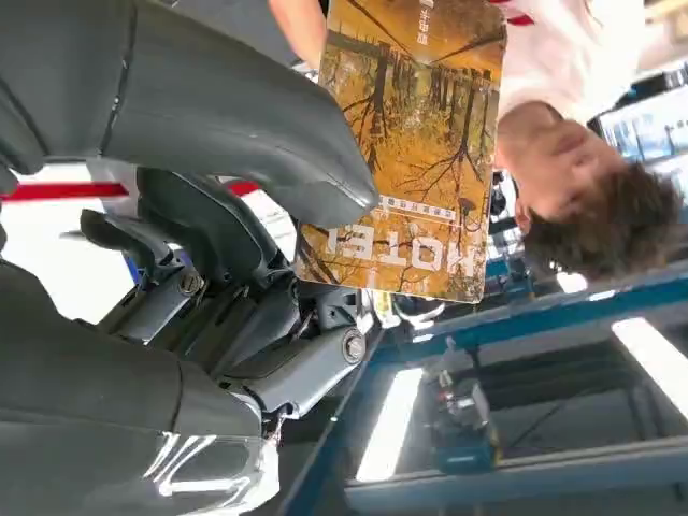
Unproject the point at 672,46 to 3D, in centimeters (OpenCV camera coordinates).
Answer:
(170.7, -110.1, 247.1)

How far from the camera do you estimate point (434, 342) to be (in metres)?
4.561

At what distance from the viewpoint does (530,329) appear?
420.4 centimetres

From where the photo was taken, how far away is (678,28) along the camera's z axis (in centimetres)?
244.7

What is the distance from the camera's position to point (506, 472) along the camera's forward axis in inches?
86.77

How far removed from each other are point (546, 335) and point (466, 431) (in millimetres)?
2301

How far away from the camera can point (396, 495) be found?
7.775 ft

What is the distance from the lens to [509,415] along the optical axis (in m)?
3.343

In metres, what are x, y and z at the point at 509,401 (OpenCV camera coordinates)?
(1.197, 1.047, 3.413)

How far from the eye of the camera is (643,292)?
3878 mm

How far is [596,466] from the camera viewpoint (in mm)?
2093

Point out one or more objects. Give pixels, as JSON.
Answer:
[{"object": "card", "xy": [402, 152]}]
